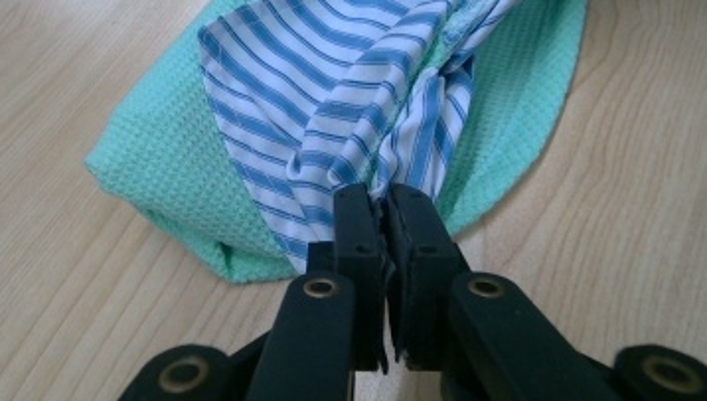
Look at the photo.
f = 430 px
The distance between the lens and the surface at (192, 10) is 191 millimetres.
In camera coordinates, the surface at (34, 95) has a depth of 192 millimetres.
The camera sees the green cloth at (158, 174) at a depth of 124 millimetres.
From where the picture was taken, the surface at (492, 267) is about 121 millimetres away.
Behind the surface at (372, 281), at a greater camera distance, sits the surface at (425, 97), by 32 millimetres.
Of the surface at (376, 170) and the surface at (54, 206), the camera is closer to the surface at (376, 170).
